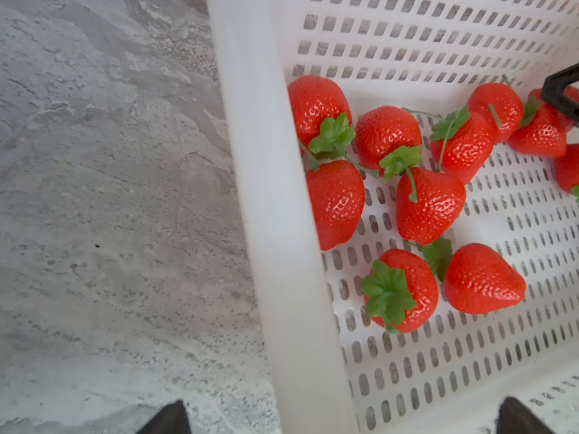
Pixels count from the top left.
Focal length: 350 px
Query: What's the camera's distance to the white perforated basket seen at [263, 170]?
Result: 8.5 centimetres.
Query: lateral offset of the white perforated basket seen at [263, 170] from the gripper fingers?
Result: Left by 1.9 centimetres.
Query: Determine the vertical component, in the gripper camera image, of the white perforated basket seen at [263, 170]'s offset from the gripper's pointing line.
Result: Up by 6.0 centimetres.
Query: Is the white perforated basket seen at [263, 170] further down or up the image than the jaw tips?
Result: Up.
